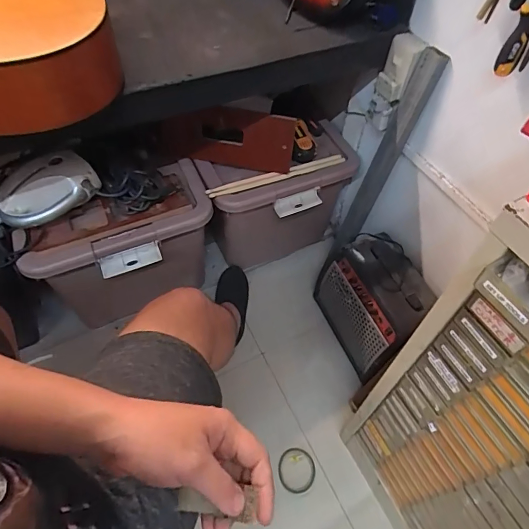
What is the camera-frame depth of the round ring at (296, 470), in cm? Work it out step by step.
Edges: (296, 447), (296, 494)
Real size parallel to the image plane ≈ 11.3 cm
Size in pixels = 494 − 447 = 47 px
Focal length ≈ 410 px
Distance = focal length × real size ÷ size in pixels = 410 × 11.3 ÷ 47 = 98.6 cm
